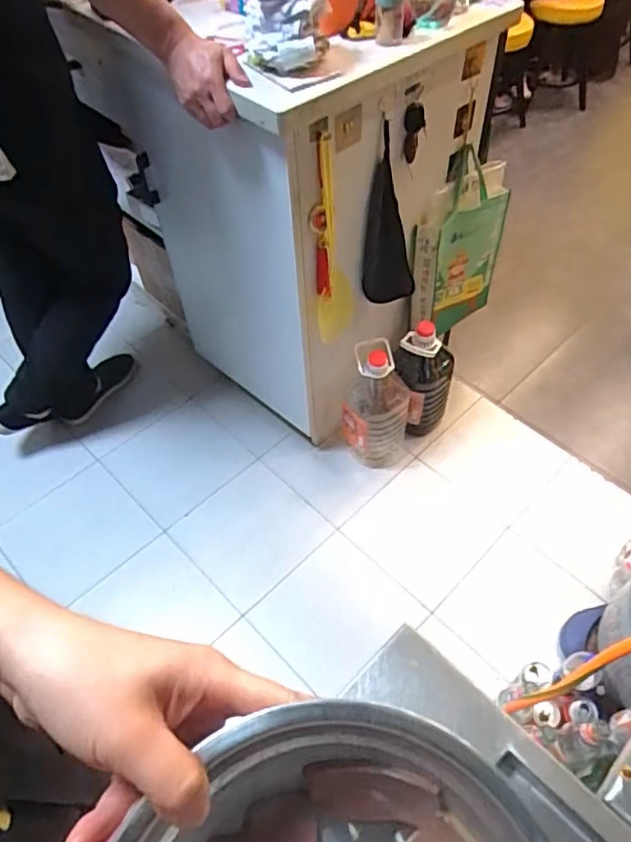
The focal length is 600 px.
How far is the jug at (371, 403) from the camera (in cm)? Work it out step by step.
Opposite edges: (386, 340), (360, 462)
Real size ~ 30.4 cm
Size in the image = sqrt((386 - 360)**2 + (462 - 340)**2) = 125 px
Depth = focal length * real size / size in the image = 600 * 30.4 / 125 = 145.9 cm
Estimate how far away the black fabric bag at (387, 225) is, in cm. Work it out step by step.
Opposite edges: (384, 120), (411, 295)
Real size ~ 35.8 cm
Size in the image = sqrt((411 - 384)**2 + (295 - 120)**2) = 177 px
Depth = focal length * real size / size in the image = 600 * 35.8 / 177 = 121.4 cm
